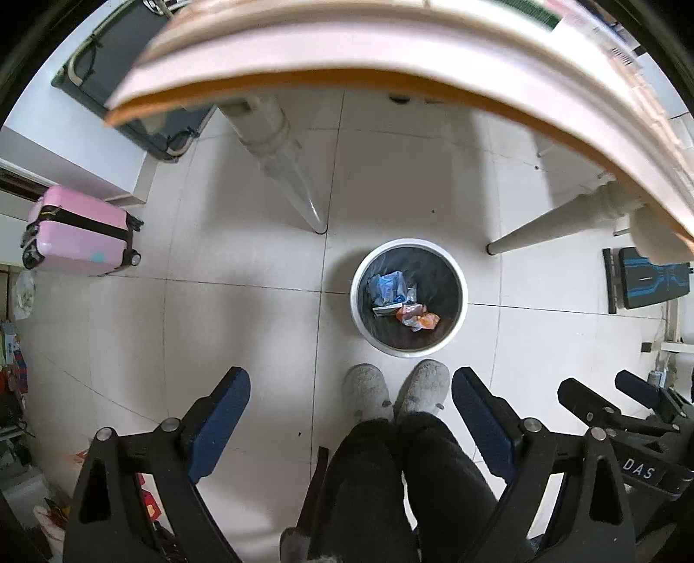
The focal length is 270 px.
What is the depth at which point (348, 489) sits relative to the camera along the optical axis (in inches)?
15.00

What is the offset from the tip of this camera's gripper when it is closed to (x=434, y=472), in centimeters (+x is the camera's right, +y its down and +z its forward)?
(16.6, 30.4, 27.0)

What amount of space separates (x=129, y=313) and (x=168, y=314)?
0.23 meters

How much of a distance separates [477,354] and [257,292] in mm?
721

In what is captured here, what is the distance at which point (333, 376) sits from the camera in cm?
77.1

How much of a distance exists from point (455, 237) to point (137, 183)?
1.22 m

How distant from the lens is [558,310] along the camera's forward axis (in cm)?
76.7

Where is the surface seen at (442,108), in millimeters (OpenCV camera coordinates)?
(374, -727, 811)

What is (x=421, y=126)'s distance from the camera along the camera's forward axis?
2.650ft

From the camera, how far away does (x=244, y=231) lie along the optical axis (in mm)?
800

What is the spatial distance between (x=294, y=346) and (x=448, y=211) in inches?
25.39

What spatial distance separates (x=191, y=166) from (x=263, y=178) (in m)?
0.34

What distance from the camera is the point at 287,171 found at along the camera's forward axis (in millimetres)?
344

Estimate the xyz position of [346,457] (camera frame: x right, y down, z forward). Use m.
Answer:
(-0.001, 0.351, 0.490)

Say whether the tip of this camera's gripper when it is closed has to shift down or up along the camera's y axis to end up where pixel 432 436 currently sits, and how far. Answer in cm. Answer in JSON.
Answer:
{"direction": "down", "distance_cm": 30.5}

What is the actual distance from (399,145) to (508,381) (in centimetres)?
89.9

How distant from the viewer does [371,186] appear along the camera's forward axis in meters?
0.80

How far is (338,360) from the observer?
0.77 meters

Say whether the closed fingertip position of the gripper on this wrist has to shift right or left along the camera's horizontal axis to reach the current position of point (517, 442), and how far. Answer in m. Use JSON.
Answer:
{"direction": "right", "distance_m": 0.054}

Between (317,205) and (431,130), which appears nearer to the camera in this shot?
(317,205)

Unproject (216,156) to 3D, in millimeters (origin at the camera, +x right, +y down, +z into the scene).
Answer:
(-491, -515, 821)

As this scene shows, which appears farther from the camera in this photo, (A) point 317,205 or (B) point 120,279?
(B) point 120,279

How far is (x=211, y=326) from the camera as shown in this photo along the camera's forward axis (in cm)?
78.6

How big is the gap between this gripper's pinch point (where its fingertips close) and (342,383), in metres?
0.68
